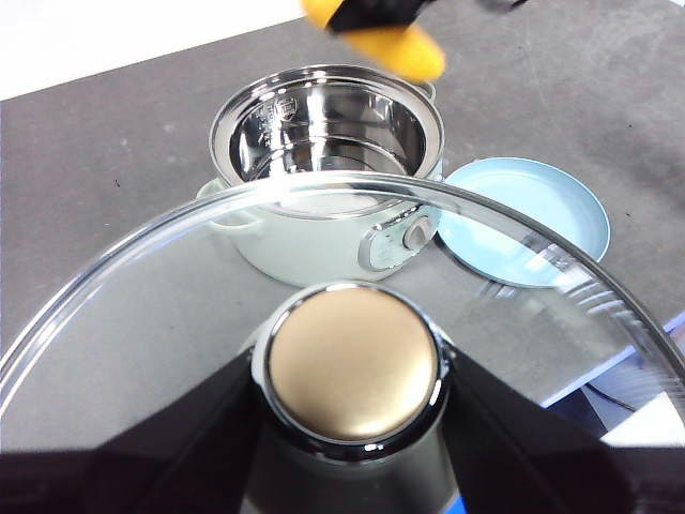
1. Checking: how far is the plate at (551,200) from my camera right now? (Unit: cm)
Estimated at 61 centimetres.
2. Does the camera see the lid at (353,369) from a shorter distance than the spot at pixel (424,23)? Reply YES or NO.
YES.
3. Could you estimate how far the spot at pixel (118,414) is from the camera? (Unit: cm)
46 centimetres from the camera.
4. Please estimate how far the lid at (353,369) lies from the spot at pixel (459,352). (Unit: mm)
I'd say 36 millimetres.
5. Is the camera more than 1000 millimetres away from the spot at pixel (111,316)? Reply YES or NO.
NO.
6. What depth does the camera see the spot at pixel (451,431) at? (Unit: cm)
Estimated at 11 centimetres.
